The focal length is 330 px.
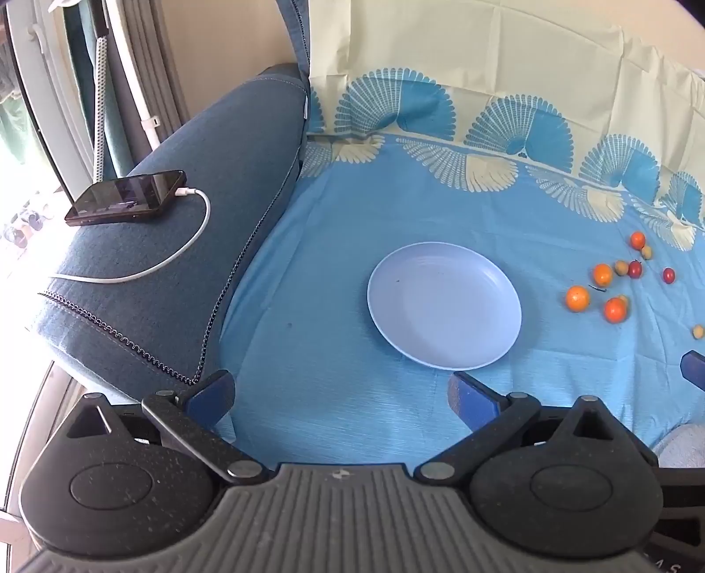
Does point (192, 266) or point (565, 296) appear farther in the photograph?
point (565, 296)

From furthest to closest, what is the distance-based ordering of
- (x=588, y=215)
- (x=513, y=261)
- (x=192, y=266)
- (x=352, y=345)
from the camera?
(x=588, y=215)
(x=513, y=261)
(x=352, y=345)
(x=192, y=266)

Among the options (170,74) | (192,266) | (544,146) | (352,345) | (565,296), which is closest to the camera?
(192,266)

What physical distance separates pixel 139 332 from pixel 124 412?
0.20 metres

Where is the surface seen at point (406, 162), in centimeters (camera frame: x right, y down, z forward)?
(12.1, -25.5, 59.0)

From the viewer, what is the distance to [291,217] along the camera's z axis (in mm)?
496

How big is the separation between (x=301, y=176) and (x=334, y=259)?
237 millimetres

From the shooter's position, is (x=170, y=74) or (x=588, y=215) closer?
(x=588, y=215)

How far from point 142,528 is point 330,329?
353 mm

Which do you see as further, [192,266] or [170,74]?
[170,74]

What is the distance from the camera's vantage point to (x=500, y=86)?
0.52 meters

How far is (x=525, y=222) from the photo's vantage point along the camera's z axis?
0.51m

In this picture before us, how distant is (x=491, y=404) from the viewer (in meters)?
0.10

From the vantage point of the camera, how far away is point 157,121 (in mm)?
630

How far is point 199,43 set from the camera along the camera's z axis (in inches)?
26.70

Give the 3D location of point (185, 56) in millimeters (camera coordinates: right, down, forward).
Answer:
(-478, -720, 707)

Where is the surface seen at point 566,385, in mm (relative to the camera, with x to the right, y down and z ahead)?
(272, 111, 324)

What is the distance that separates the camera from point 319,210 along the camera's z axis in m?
0.52

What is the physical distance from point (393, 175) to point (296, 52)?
0.38 meters

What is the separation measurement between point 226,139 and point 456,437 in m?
0.48

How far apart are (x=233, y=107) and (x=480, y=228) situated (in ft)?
1.54

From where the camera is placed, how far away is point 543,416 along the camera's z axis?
8.1cm

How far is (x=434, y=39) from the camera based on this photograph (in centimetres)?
48.8
